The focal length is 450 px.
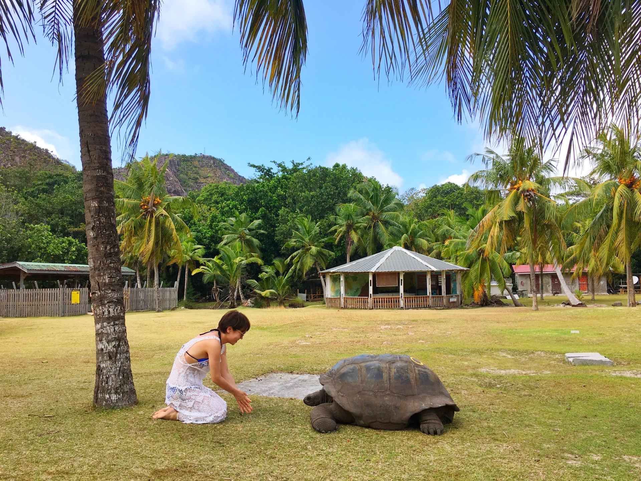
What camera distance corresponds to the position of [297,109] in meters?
4.05

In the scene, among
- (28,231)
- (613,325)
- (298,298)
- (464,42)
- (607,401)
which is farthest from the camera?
(298,298)

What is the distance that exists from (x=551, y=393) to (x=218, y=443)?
4.24 meters

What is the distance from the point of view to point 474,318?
1778 cm

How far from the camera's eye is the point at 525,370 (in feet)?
24.3

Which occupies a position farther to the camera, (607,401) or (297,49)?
(607,401)

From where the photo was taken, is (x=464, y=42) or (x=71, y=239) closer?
(x=464, y=42)

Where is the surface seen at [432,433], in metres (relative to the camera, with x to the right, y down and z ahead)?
(1.01, 1.74, 4.10)

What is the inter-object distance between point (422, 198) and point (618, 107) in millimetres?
56509

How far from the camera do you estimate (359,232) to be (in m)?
34.9

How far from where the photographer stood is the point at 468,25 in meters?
3.36

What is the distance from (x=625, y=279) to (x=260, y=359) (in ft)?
154

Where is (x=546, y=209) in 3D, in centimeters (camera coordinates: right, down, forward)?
(1116, -153, 2244)

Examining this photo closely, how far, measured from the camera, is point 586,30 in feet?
9.94

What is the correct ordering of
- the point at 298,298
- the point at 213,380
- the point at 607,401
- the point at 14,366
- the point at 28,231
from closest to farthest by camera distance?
the point at 213,380 < the point at 607,401 < the point at 14,366 < the point at 28,231 < the point at 298,298

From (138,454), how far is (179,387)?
2.82ft

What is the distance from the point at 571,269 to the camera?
36562 millimetres

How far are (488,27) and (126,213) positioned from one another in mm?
25421

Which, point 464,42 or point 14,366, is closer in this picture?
point 464,42

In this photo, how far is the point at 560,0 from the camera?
2.95 metres

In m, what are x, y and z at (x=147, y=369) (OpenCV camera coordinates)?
(-2.88, 2.14, 7.53)

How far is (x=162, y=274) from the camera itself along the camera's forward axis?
123ft

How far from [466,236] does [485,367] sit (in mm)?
26277
